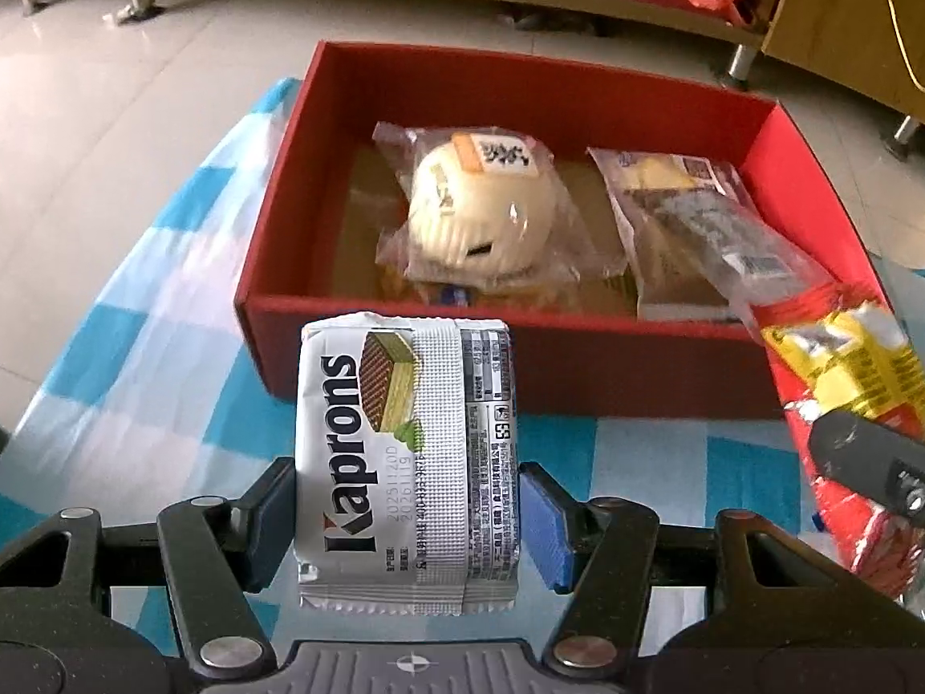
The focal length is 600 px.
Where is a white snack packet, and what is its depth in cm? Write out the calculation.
Position in the image: (406, 408)
Endpoints: (407, 318), (407, 612)
Size in the image = 612 − 318 = 294 px
True size ≈ 7.5 cm
Depth = focal length × true size / size in the image = 600 × 7.5 / 294 = 15.3 cm
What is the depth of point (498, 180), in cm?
21.1
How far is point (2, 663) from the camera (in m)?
0.048
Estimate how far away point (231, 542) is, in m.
0.098
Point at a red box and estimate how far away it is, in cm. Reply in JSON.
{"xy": [598, 364], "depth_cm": 21.6}
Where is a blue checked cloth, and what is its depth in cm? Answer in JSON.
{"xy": [152, 411], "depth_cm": 25.0}
